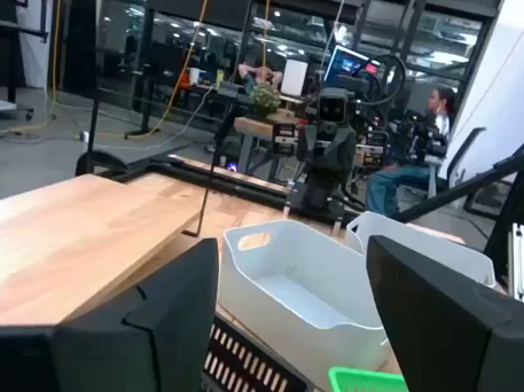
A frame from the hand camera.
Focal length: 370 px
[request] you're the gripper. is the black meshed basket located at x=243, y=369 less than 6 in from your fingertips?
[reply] no
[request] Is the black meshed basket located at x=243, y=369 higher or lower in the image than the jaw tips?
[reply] lower
